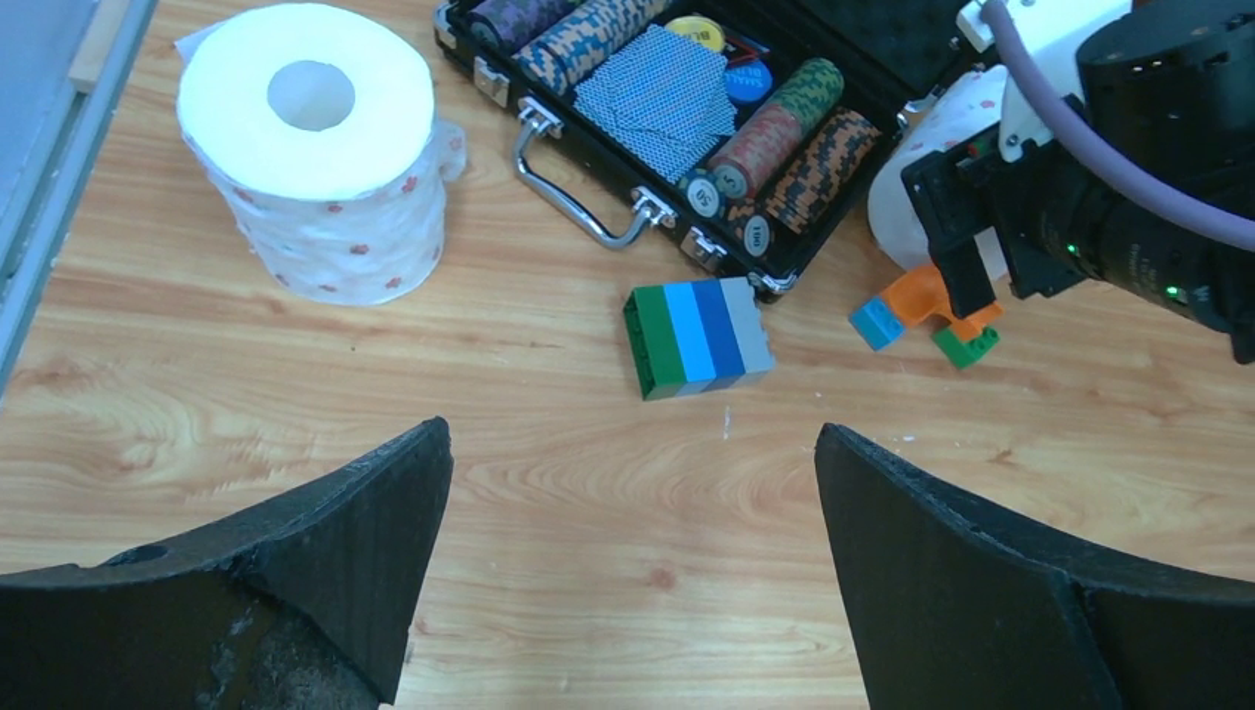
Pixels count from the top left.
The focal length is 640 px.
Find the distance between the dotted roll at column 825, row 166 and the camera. 450 millimetres
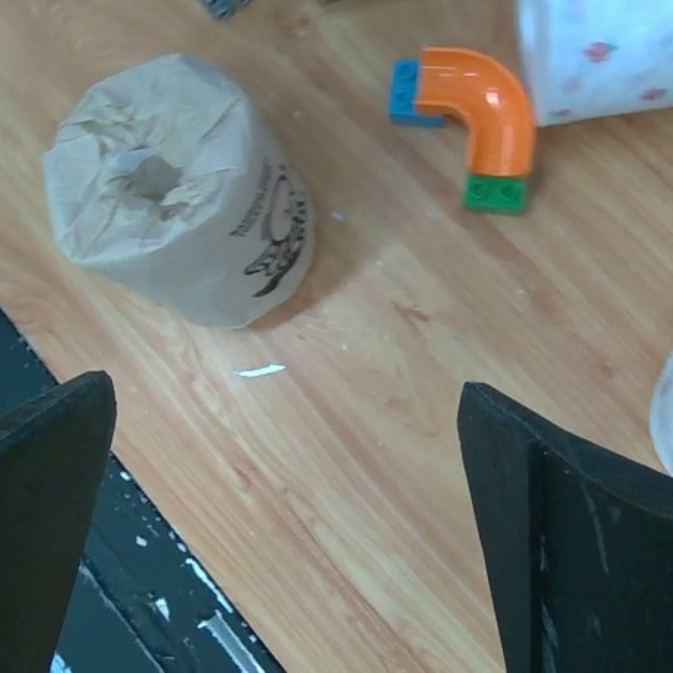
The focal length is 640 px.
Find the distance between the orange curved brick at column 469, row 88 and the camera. 337 millimetres
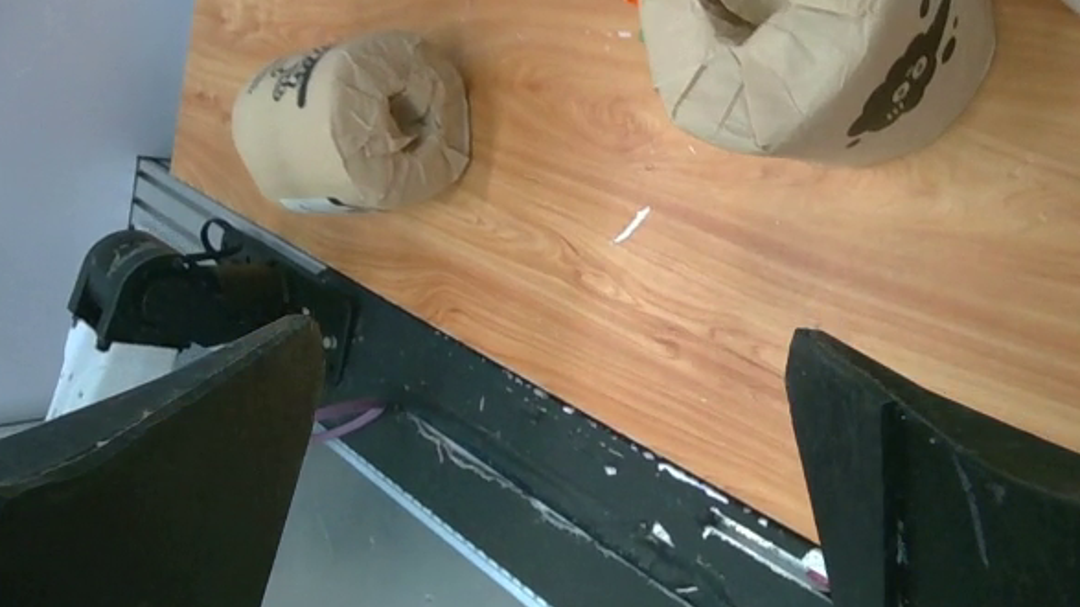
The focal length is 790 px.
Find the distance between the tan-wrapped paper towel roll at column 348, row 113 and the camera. 443 millimetres
